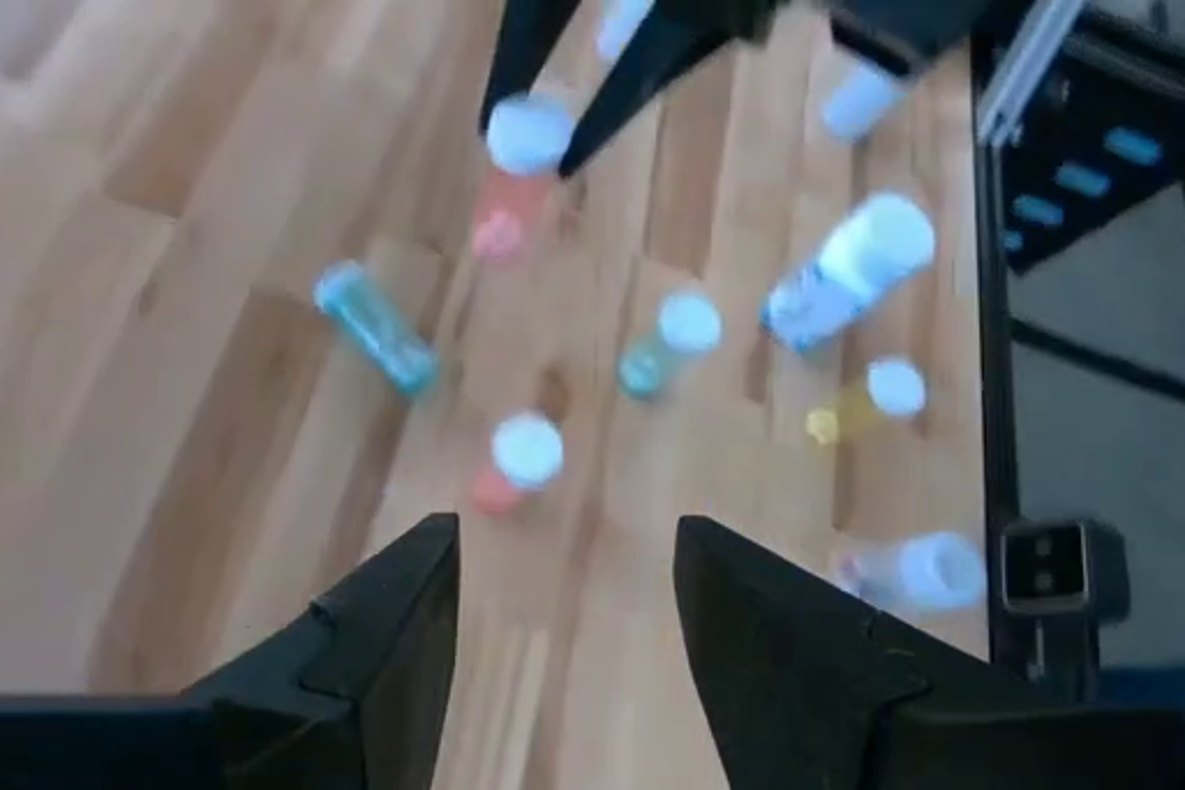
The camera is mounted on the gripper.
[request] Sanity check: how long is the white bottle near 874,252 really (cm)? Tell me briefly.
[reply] close to 9 centimetres
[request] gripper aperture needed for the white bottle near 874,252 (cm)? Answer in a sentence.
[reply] It measures about 4 centimetres.
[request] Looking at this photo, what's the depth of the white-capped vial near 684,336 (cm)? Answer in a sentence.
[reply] That's 33 centimetres.
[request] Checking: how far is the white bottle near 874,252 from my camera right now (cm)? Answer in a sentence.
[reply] It's 35 centimetres away.
